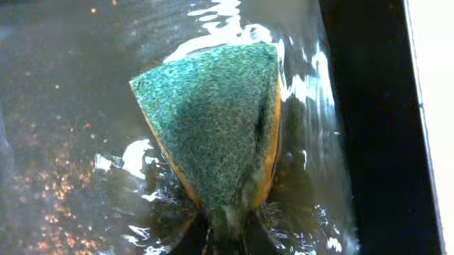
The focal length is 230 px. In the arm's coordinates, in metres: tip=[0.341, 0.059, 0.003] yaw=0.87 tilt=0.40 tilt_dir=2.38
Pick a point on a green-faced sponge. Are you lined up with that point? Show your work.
Green-faced sponge: at (212, 127)
Where the gripper would land: (224, 204)
Gap right in the image ≈ -0.005 m
Gap up in the image ≈ 0.034 m
Image right, in the arm's axes = (cos(yaw), sin(yaw)) = (cos(0.87), sin(0.87)) = (0.645, 0.764)
Image up, in the arm's axes = (-sin(yaw), cos(yaw)) = (-0.764, 0.645)
Move = gap right · image right + gap up · image up = -0.005 · (0.645, 0.764) + 0.034 · (-0.764, 0.645) = (-0.029, 0.018) m
Goal = tip + move = (0.341, 0.059) + (-0.029, 0.018) = (0.312, 0.077) m
Length of the move = √((-0.029)² + 0.018²) = 0.034 m
Lined up (within 0.02 m)? 0.034 ≥ 0.02, so no
